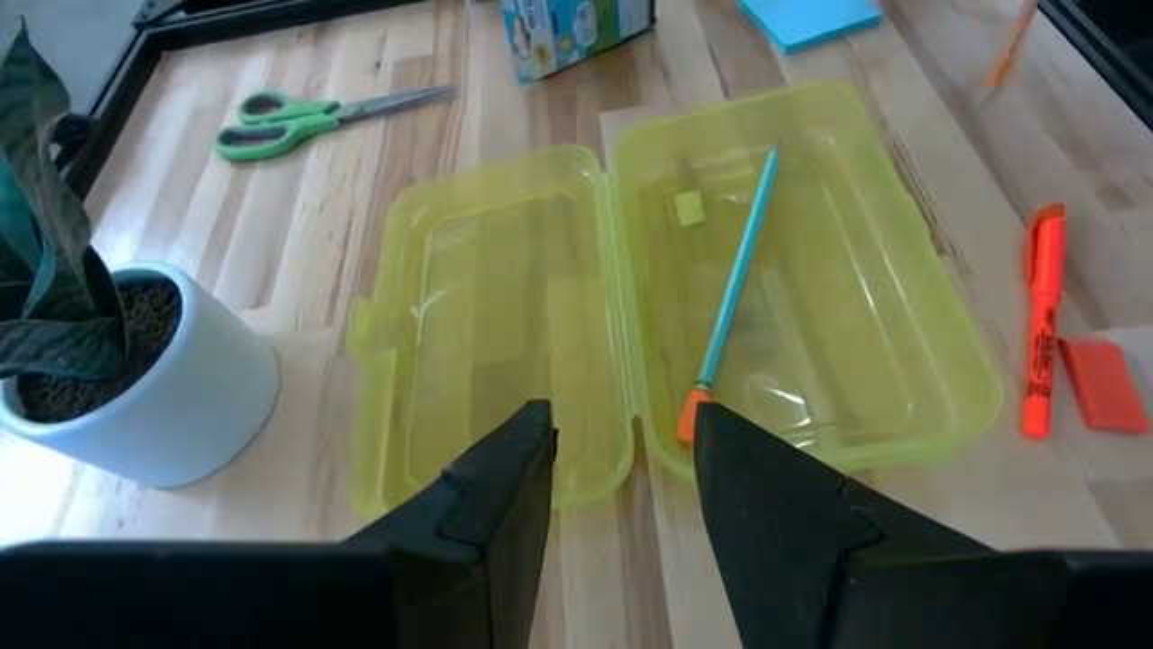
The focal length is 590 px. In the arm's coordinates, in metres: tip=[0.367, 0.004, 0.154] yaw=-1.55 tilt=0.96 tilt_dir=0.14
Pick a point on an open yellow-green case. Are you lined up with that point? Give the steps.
Open yellow-green case: at (685, 309)
Going straight down, the gripper lands at: (671, 594)
Offset right in the image ≈ 0.019 m
Offset up in the image ≈ 0.142 m
Image right, in the arm's axes = (cos(yaw), sin(yaw)) = (cos(-1.55), sin(-1.55)) = (0.021, -1.000)
Image up, in the arm's axes = (-sin(yaw), cos(yaw)) = (1.000, 0.021)
Move = offset right · image right + offset up · image up = 0.019 · (0.021, -1.000) + 0.142 · (1.000, 0.021) = (0.142, -0.016) m
New position = tip + move = (0.367, 0.004) + (0.142, -0.016) = (0.509, -0.012) m
Distance to move = √(0.142² + (-0.016)²) = 0.143 m
Lined up (within 0.02 m)? 0.143 ≥ 0.02, so no
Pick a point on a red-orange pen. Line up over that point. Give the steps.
Red-orange pen: at (1042, 325)
Going straight down, the gripper lands at: (671, 594)
Offset right in the image ≈ 0.185 m
Offset up in the image ≈ 0.111 m
Image right, in the arm's axes = (cos(yaw), sin(yaw)) = (cos(-1.55), sin(-1.55)) = (0.021, -1.000)
Image up, in the arm's axes = (-sin(yaw), cos(yaw)) = (1.000, 0.021)
Move = offset right · image right + offset up · image up = 0.185 · (0.021, -1.000) + 0.111 · (1.000, 0.021) = (0.115, -0.183) m
New position = tip + move = (0.367, 0.004) + (0.115, -0.183) = (0.482, -0.179) m
Distance to move = √(0.115² + (-0.183)²) = 0.216 m
Lined up already (within 0.02 m)? 0.216 ≥ 0.02, so no
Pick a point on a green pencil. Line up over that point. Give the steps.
Green pencil: at (739, 271)
Going straight down, the gripper lands at: (671, 594)
Offset right in the image ≈ 0.049 m
Offset up in the image ≈ 0.157 m
Image right, in the arm's axes = (cos(yaw), sin(yaw)) = (cos(-1.55), sin(-1.55)) = (0.021, -1.000)
Image up, in the arm's axes = (-sin(yaw), cos(yaw)) = (1.000, 0.021)
Move = offset right · image right + offset up · image up = 0.049 · (0.021, -1.000) + 0.157 · (1.000, 0.021) = (0.158, -0.046) m
New position = tip + move = (0.367, 0.004) + (0.158, -0.046) = (0.525, -0.042) m
Distance to move = √(0.158² + (-0.046)²) = 0.165 m
Lined up already (within 0.02 m)? 0.165 ≥ 0.02, so no
